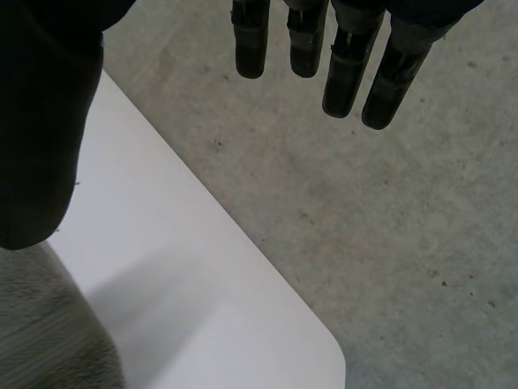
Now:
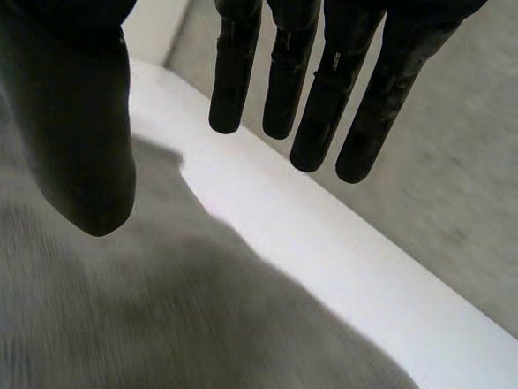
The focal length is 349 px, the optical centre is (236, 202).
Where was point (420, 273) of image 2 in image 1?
[181, 173]
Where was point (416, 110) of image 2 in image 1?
[203, 21]
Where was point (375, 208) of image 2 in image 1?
[159, 111]
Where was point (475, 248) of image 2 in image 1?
[228, 157]
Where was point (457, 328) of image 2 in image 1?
[186, 215]
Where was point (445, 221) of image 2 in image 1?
[210, 130]
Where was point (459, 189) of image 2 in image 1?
[224, 103]
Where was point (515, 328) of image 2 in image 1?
[244, 223]
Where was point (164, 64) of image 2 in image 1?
out of view
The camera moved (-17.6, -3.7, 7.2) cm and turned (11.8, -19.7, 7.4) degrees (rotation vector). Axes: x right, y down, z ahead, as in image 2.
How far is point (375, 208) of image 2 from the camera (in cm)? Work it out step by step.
Match in image 1: (159, 111)
Lens distortion: small
Corrected for the turn = (159, 111) rotated by (-11.8, 19.7, -7.4) degrees = (275, 189)
Parallax in x = 275 - 375 = -100 px
Pixels from centre = 275 - 236 = 39 px
Depth = (focal length * move right - pixels from centre * move ahead) / parallax = (349 * (-17.6) - 39 * 7.2) / (-100) = (-6142.4 - 280.8) / (-100) = -6423.2 / (-100) = 64.2 cm
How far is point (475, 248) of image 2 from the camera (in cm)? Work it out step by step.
Match in image 1: (228, 157)
Lens distortion: small
Corrected for the turn = (228, 157) rotated by (-11.8, 19.7, -7.4) degrees = (350, 223)
Parallax in x = 350 - 475 = -125 px
Pixels from centre = 350 - 236 = 114 px
Depth = (focal length * move right - pixels from centre * move ahead) / parallax = (349 * (-17.6) - 114 * 7.2) / (-125) = (-6142.4 - 820.8) / (-125) = -6963.2 / (-125) = 55.7 cm
